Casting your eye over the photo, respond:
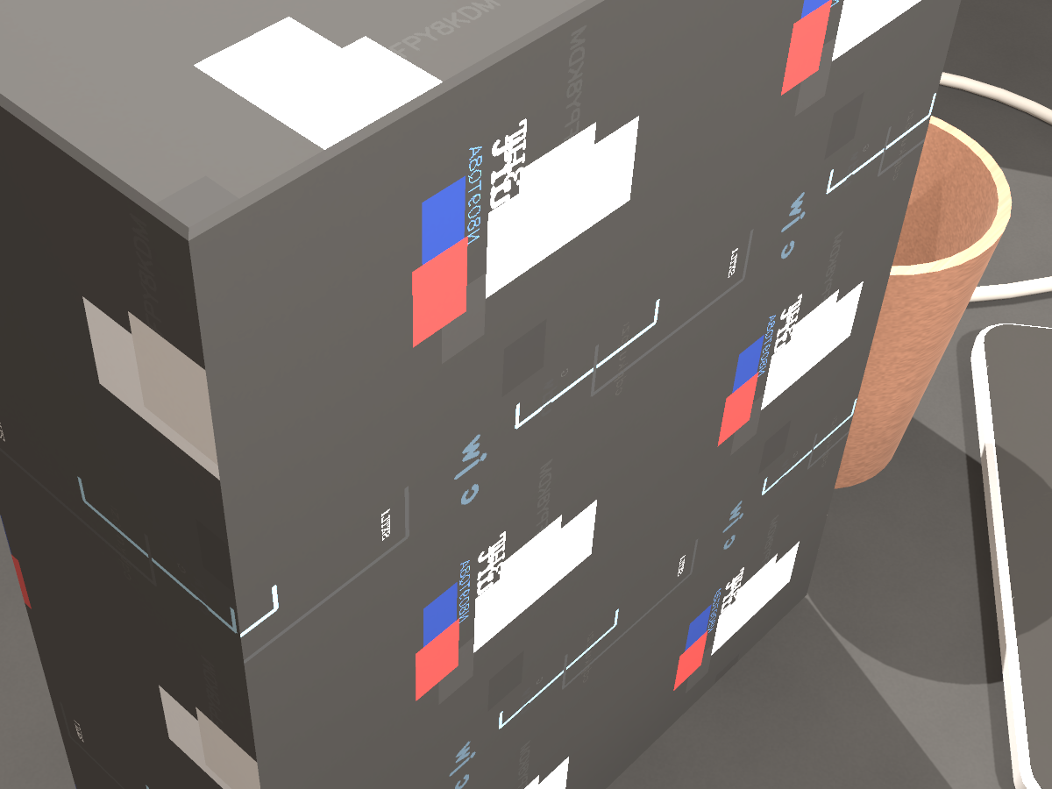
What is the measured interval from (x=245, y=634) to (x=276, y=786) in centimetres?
3.9

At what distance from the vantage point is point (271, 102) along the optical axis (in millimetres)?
185

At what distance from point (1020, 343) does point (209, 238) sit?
0.331 metres

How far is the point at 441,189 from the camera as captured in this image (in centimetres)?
19.8

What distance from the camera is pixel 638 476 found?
0.287 m

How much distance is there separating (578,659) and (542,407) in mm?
80

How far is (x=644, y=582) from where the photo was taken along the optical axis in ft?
1.037

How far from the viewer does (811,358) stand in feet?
1.054

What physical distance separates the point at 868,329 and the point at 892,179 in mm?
42

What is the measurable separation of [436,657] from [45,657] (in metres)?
0.071

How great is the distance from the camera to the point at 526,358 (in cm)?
23.5

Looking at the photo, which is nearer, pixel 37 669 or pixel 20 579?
pixel 20 579

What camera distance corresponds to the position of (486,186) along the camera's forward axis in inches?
8.06

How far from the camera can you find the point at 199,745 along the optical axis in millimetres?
251

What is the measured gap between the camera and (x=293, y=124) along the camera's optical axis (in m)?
0.182

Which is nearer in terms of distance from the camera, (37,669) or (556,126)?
(556,126)

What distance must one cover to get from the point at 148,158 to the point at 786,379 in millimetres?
168

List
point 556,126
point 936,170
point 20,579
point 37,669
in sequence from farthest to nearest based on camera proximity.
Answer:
point 936,170
point 37,669
point 20,579
point 556,126

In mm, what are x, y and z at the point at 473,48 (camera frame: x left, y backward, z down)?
(6, -194, -40)

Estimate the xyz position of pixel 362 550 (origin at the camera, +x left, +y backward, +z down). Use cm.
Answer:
(2.2, -22.8, 2.1)

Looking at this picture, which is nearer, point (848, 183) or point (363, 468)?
point (363, 468)

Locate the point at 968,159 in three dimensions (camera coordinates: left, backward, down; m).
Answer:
(-0.105, -0.398, -0.056)

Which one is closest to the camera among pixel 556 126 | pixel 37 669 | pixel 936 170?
pixel 556 126
